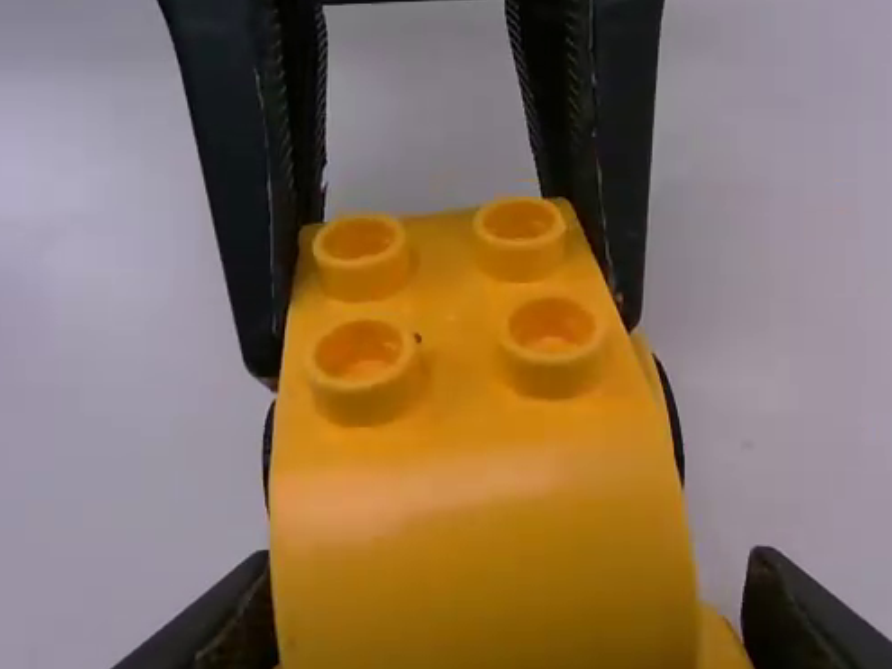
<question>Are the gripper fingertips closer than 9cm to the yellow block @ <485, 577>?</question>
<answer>Yes</answer>
